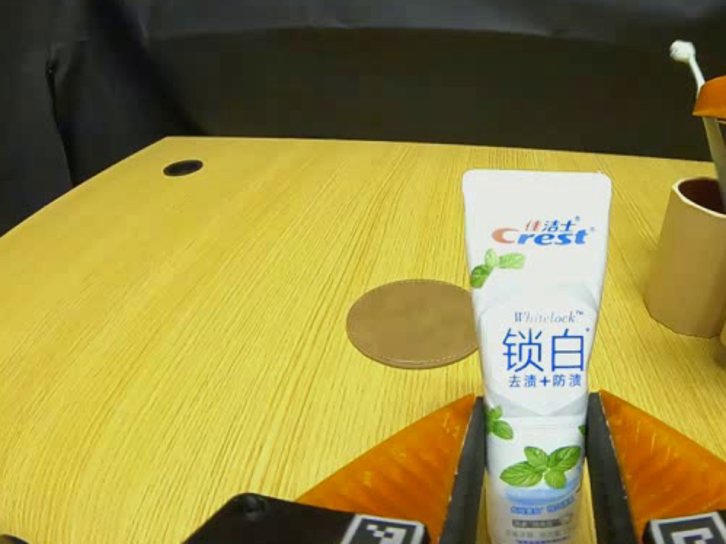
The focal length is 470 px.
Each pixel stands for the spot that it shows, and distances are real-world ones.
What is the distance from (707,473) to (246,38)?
66.0 centimetres

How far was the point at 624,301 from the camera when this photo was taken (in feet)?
0.894

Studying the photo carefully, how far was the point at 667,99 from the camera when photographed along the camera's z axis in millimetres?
461

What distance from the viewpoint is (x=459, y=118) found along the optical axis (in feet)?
1.818

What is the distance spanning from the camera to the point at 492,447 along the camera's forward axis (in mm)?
126

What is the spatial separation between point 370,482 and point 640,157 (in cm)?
59.8

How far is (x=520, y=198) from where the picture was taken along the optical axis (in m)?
0.103

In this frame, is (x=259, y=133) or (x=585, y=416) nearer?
(x=585, y=416)

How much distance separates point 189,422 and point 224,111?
0.533 meters

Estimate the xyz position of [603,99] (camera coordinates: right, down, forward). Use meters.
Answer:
(0.289, -0.248, 0.487)

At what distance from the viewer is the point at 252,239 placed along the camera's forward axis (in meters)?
0.386

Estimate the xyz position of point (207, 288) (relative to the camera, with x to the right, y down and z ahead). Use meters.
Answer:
(-0.115, 0.016, 0.325)

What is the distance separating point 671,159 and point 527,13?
0.985 ft

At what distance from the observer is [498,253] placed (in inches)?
4.29

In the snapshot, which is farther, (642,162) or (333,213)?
(642,162)

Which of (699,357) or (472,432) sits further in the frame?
(699,357)

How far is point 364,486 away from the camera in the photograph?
10.2cm
